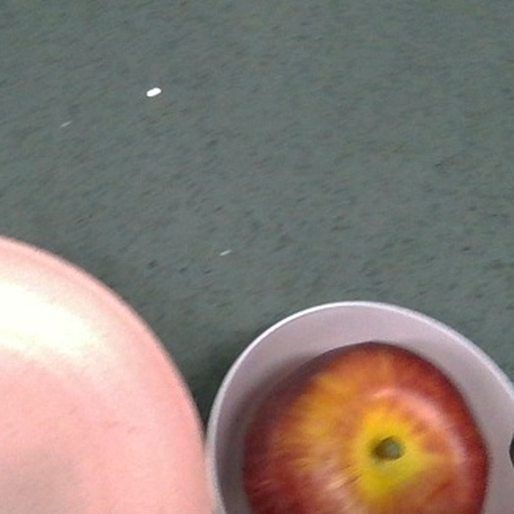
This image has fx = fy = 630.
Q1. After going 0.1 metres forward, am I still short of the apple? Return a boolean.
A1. false

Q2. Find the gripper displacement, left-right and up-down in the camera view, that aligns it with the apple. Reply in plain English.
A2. 0.046 metres right and 0.067 metres down should do it.

